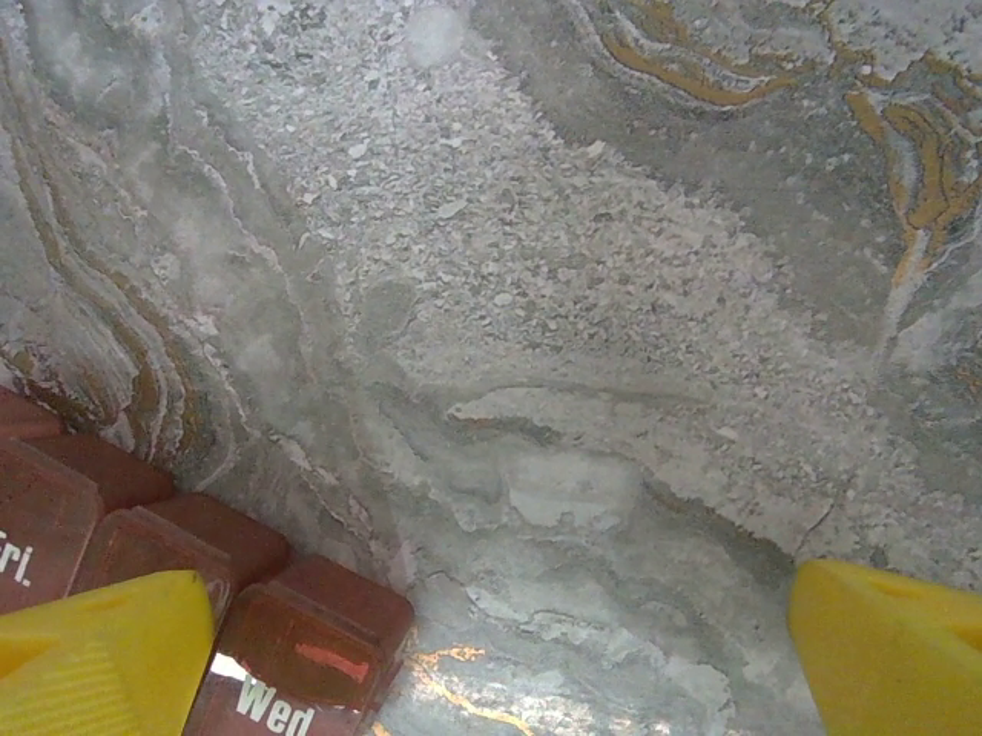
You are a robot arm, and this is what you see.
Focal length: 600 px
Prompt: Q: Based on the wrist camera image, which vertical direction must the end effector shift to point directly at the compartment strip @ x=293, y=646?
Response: down

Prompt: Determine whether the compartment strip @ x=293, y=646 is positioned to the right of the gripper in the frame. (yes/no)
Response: no

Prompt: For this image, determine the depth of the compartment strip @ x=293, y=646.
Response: approx. 9.9 cm

